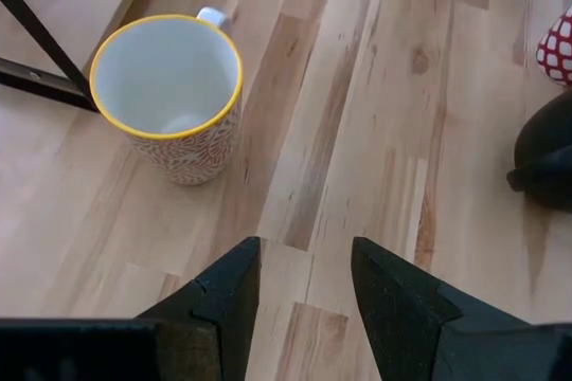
Quick one, camera's view: which side of the white handle at (219, 17) is closer to the gripper, left or right?
right
If you spun the picture half a turn, which of the white yellow-rimmed mug at (165, 77) or the white handle at (219, 17) would sit lower in the frame?
the white handle
